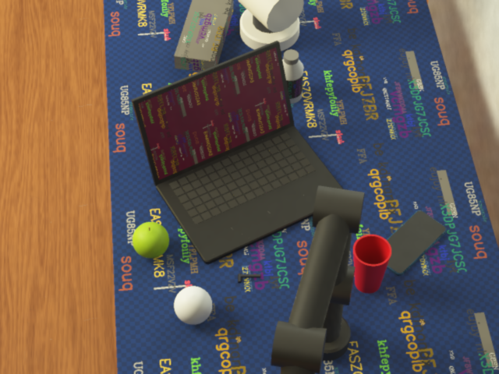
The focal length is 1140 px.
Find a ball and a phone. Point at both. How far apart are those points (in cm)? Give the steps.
Ball: at (192, 305), depth ≈ 196.8 cm
Phone: at (413, 241), depth ≈ 211.5 cm
Offset across the image ≈ 41.5 cm
Depth offset = 211.5 − 196.8 = 14.7 cm
Distance = √(offset across the image² + depth offset²) = √(41.5² + 14.7²) = 44.0 cm
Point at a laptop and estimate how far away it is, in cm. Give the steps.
Position in the image: (231, 153)
Edge pixels: (198, 72), (270, 235)
Apparent span = √((270 − 198)² + (235 − 72)²) = 178 px
Actual span ≈ 33.2 cm
Distance = focal length × actual span ÷ apparent span = 1140 × 33.2 ÷ 178 = 212.6 cm
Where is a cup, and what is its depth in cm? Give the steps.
Position in the image: (370, 262)
Edge pixels: (354, 264), (387, 264)
Apparent span = 387 − 354 = 33 px
Actual span ≈ 5.8 cm
Distance = focal length × actual span ÷ apparent span = 1140 × 5.8 ÷ 33 = 200.4 cm
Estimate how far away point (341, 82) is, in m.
2.372
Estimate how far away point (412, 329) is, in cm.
200.8
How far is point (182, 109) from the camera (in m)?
2.145
